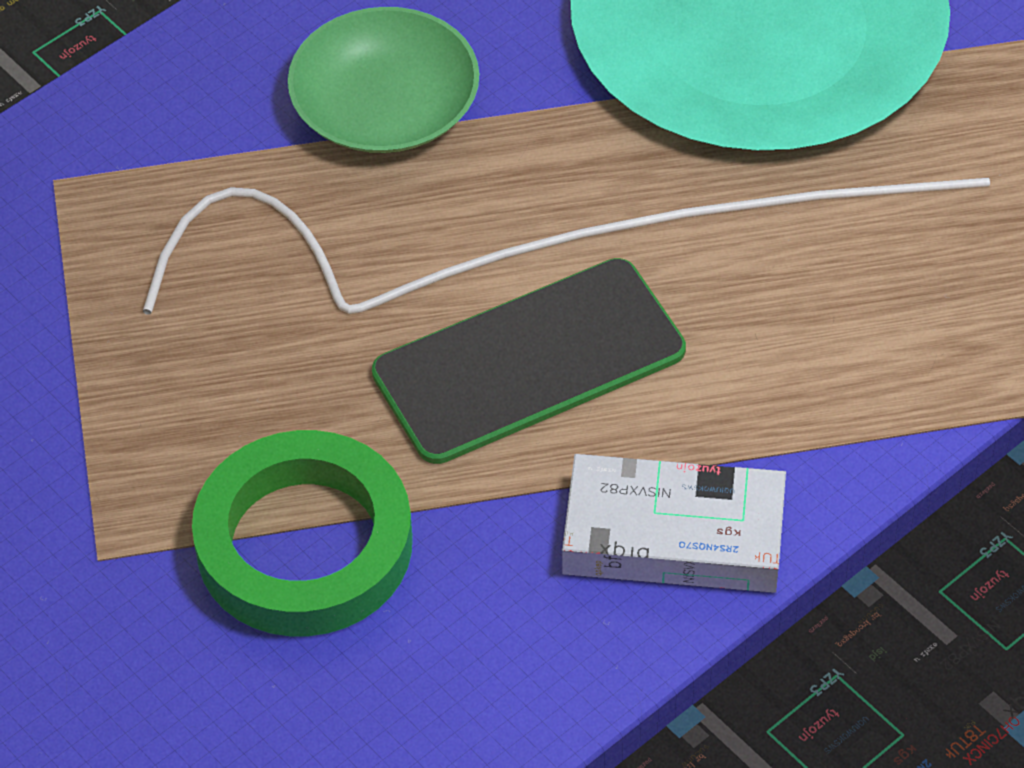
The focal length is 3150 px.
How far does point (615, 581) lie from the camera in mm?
1632

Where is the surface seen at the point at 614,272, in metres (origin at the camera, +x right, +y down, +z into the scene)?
(0.057, -0.062, 1.740)

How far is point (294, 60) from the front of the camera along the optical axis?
181.7 cm

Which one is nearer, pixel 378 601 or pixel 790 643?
pixel 378 601

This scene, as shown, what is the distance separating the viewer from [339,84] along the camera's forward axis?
1831 millimetres

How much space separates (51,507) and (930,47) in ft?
1.876

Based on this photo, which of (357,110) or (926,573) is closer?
(357,110)

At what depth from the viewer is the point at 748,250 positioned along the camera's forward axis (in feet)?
5.768

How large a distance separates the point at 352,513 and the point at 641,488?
6.04 inches

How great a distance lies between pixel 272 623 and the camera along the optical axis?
160.7 centimetres

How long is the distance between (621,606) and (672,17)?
40.7 centimetres

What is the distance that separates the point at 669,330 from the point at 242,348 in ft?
0.766

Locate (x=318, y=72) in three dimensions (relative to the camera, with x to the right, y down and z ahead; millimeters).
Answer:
(-112, -181, 1828)

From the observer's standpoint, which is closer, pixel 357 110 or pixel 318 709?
pixel 318 709

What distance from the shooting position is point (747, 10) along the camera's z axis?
6.102ft

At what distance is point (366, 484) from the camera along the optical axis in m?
1.640

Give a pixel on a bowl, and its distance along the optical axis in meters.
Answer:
[383, 79], 1.833 meters

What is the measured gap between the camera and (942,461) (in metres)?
1.673
